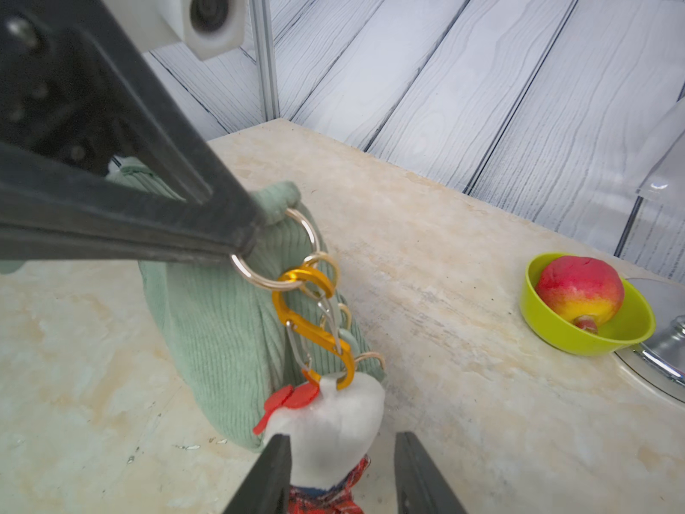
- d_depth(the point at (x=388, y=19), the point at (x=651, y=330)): 242 mm
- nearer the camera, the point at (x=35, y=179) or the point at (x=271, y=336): the point at (x=35, y=179)
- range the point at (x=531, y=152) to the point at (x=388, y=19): 306 mm
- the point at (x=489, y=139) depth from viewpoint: 465 mm
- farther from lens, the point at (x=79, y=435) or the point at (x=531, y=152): the point at (x=531, y=152)
